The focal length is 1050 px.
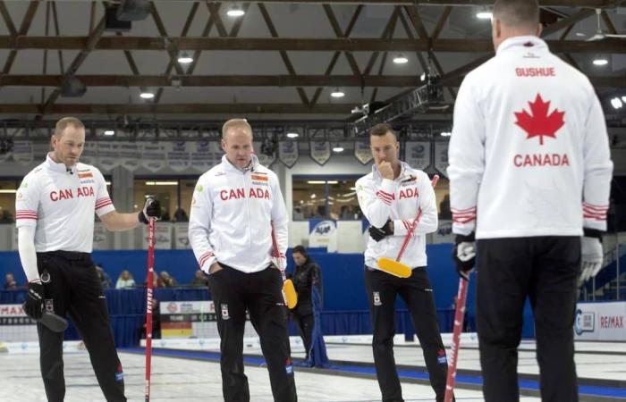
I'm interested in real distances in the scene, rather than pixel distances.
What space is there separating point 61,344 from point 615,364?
25.3 ft

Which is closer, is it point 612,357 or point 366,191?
point 366,191

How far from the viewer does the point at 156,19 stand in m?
20.2

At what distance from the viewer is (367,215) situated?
674cm

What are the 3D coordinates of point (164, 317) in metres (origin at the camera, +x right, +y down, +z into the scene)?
(-3.17, 2.49, 22.38)

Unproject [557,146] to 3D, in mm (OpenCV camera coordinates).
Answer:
(904, -200, 3885)

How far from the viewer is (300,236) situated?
31109mm

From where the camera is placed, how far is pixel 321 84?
942 inches

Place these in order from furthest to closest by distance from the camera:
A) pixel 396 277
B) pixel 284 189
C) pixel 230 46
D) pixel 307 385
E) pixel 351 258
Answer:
pixel 284 189
pixel 351 258
pixel 230 46
pixel 307 385
pixel 396 277

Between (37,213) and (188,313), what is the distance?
1629 cm

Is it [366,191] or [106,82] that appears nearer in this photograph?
[366,191]

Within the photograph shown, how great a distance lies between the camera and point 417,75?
2770 centimetres

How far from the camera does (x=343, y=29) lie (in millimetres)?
27828

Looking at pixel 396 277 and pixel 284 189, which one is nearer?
pixel 396 277

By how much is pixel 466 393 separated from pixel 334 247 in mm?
20957

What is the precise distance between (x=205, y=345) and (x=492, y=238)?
58.6 feet

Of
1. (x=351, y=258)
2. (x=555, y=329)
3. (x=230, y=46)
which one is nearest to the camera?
(x=555, y=329)

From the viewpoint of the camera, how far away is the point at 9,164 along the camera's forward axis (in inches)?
1230

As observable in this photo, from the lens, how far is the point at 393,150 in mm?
6805

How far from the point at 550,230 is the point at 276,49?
682 inches

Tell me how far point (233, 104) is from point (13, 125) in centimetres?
584

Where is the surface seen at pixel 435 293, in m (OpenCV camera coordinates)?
(2.99, 2.27, 25.72)

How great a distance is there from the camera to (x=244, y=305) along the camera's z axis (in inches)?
247
